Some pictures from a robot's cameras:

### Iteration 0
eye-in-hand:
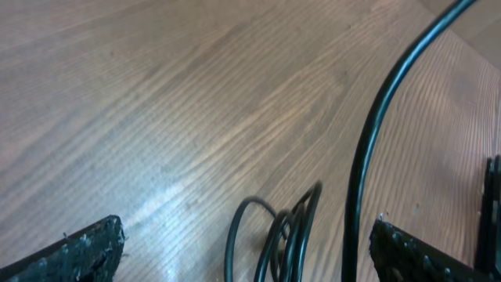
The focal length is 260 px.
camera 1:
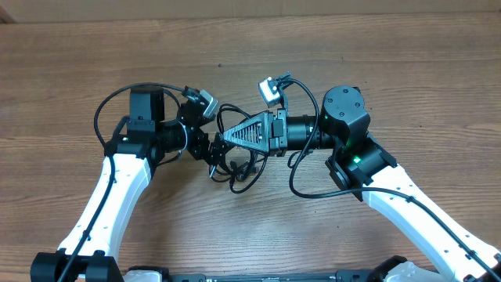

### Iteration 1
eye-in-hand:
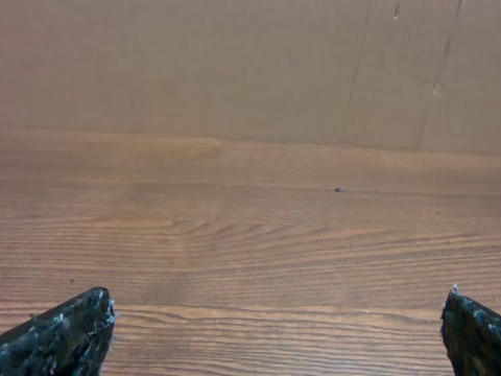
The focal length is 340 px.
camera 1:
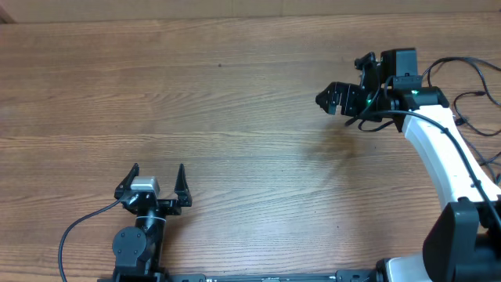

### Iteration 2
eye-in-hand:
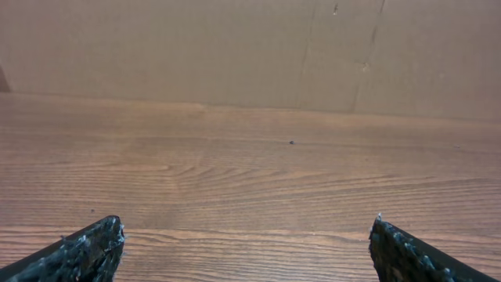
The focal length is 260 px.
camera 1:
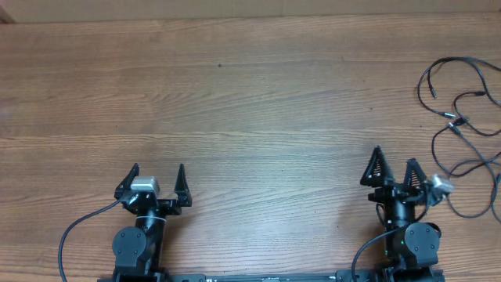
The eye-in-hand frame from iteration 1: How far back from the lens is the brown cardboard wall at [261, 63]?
about 22.1 in
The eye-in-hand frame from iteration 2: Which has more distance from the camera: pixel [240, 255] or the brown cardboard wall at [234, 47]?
the brown cardboard wall at [234, 47]
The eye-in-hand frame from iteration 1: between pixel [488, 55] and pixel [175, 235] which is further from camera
pixel [488, 55]
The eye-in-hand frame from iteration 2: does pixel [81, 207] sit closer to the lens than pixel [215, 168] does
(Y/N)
Y
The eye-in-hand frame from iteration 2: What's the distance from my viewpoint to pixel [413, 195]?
about 15.1 in
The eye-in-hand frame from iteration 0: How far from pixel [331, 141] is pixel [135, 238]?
about 10.6 in
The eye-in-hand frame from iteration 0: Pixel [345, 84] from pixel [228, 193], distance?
about 11.2 in
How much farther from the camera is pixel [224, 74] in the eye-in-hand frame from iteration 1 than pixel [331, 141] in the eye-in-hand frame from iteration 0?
8.4 in
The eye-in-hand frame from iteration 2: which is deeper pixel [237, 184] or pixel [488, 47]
pixel [488, 47]
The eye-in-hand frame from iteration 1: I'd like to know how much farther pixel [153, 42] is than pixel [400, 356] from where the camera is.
about 11.7 in
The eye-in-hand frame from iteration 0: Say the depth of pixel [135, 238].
about 8.8 in
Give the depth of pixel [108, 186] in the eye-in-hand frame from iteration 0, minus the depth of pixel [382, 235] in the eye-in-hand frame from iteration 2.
5.8 in
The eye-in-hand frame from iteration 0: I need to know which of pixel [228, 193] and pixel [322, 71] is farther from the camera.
pixel [322, 71]
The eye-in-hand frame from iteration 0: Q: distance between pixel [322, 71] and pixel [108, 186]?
about 13.8 in
